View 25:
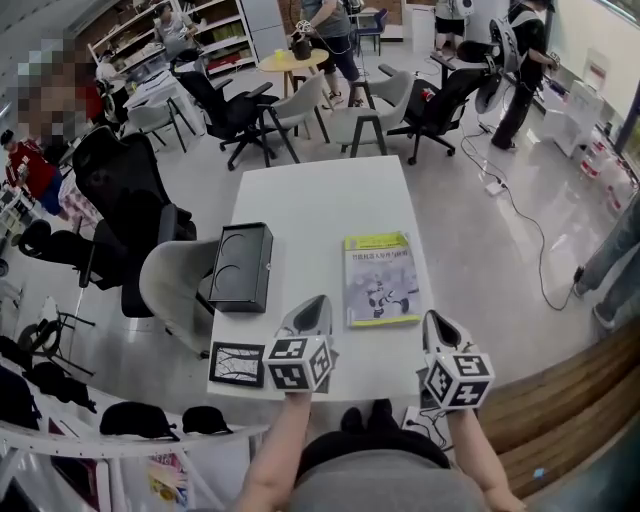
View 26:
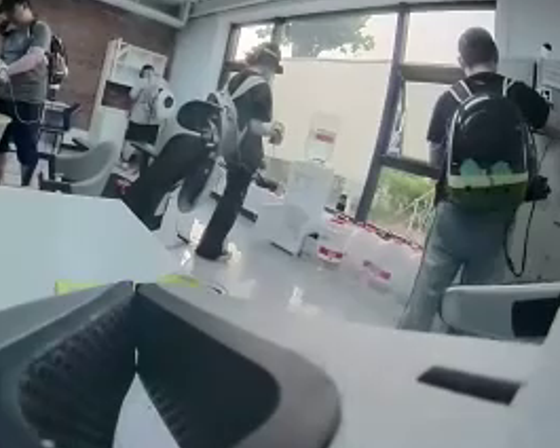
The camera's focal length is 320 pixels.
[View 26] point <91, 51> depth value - 335 cm.
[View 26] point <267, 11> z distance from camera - 360 cm.
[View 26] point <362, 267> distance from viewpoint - 274 cm.
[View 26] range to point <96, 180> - 110 cm.
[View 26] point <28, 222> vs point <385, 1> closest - Point <28, 222>.
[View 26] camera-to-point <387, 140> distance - 315 cm.
